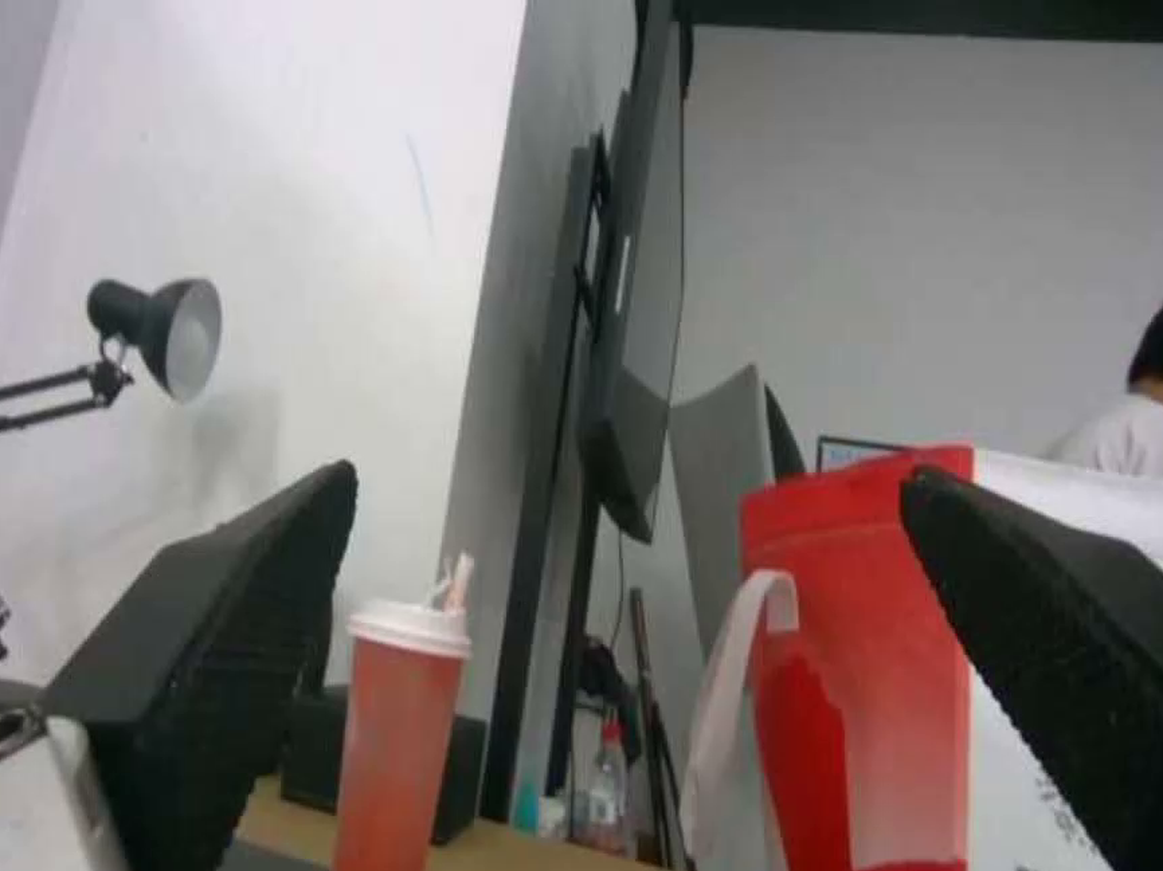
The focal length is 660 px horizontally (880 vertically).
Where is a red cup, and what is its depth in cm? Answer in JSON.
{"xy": [392, 758], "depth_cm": 42.4}
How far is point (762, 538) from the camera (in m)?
0.362
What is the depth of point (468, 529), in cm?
98.0
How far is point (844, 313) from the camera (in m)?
2.730
